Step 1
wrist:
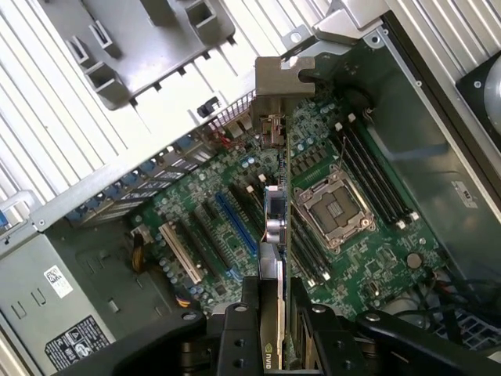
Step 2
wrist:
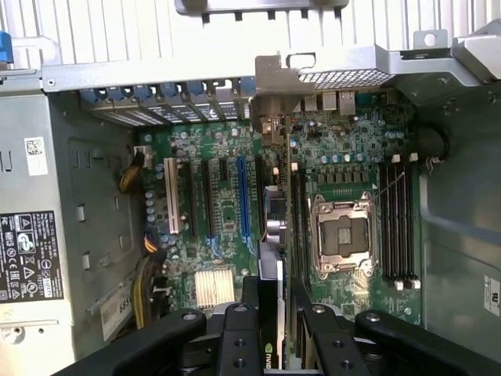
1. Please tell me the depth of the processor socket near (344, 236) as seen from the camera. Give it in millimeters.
363 millimetres or so.
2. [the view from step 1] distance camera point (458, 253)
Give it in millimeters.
Estimated at 375 millimetres.
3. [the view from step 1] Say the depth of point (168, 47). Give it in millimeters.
413 millimetres from the camera.
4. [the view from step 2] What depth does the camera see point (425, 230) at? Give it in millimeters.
I'd say 357 millimetres.
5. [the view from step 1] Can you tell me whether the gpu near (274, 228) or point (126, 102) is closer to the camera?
The gpu near (274, 228) is nearer the lens.
